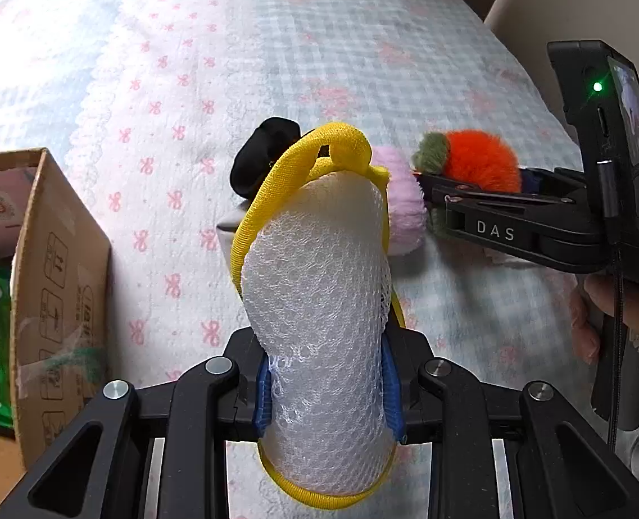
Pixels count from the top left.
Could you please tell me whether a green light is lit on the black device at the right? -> Yes, a small green light is lit on it.
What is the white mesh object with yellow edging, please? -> A rolled mesh item with yellow trim
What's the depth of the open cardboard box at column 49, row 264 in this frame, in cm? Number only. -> 12.1
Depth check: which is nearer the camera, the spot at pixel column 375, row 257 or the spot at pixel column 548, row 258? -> spot at pixel column 375, row 257
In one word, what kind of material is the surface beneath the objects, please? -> Fabric
